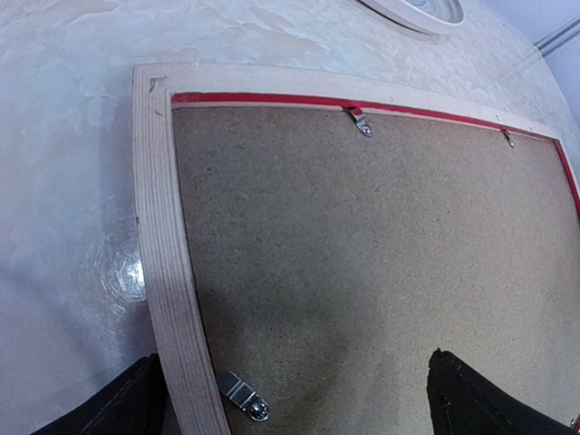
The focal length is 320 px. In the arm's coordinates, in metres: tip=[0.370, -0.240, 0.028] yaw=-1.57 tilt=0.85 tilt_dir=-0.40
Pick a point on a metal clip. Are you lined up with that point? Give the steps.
Metal clip: pixel (232, 387)
Spot straight below the gripper: (281, 371)
Error right in the picture ≈ -0.018 m
Error up in the picture ≈ -0.004 m
Picture right, in the arm's axes = (cos(yaw), sin(yaw)) = (cos(-1.57), sin(-1.57)) = (0.001, -1.000)
Picture up, in the arm's axes = (-sin(yaw), cos(yaw)) = (1.000, 0.001)
Move = error right * picture right + error up * picture up = -0.018 * (0.001, -1.000) + (-0.004) * (1.000, 0.001) = (-0.004, 0.018) m
Target = tip + move = (0.370, -0.240) + (-0.004, 0.018) = (0.366, -0.222) m
Length of the move = sqrt((-0.004)^2 + 0.018^2) = 0.018 m
Lined up (within 0.02 m)? 0.018 < 0.02, so yes
